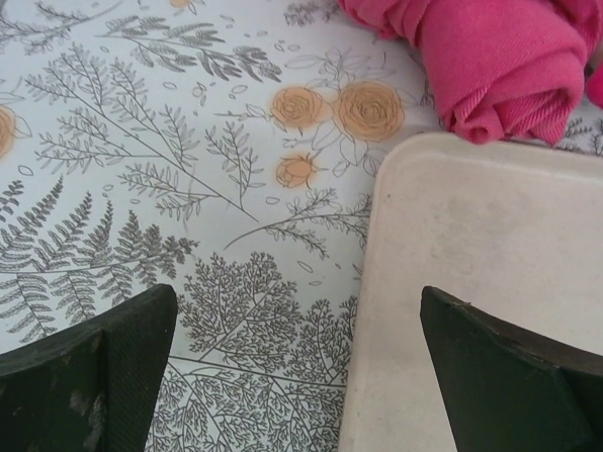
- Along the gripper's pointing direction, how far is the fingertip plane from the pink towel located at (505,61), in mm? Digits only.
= 85
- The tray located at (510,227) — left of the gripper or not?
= No.
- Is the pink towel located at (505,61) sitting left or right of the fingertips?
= right
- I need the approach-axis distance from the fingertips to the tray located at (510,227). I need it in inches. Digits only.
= 2.2
